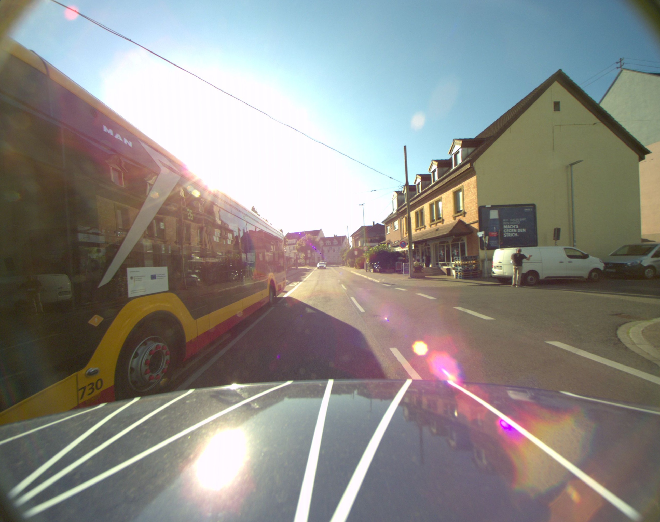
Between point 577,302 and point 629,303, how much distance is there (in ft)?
4.76

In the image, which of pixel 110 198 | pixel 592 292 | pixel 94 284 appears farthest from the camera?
pixel 592 292

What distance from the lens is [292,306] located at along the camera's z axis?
8974 millimetres

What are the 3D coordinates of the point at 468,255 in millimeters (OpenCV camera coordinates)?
(9568, -540, 16187)

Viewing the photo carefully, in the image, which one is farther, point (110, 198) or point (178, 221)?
point (178, 221)

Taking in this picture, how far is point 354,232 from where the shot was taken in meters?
65.0

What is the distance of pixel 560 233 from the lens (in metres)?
14.6

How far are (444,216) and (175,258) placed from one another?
1945 cm

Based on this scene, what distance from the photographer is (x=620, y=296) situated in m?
8.40

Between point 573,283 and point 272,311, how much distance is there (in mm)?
15464

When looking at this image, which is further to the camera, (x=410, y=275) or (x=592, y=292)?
(x=410, y=275)

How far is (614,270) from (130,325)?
19751 mm

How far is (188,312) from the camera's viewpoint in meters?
3.42

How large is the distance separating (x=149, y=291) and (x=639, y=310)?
11823 mm

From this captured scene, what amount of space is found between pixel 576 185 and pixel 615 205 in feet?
10.1

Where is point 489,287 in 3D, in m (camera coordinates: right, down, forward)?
(8.45, 1.28, 12.41)

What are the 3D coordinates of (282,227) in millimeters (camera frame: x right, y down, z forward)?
(-15005, -11037, 71691)

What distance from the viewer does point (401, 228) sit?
29.5m

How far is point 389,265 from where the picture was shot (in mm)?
25877

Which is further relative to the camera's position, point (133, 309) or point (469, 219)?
point (469, 219)

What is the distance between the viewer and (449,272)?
1816 centimetres

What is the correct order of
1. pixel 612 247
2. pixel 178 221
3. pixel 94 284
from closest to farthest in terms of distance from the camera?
pixel 94 284, pixel 178 221, pixel 612 247

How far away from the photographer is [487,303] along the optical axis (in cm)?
829
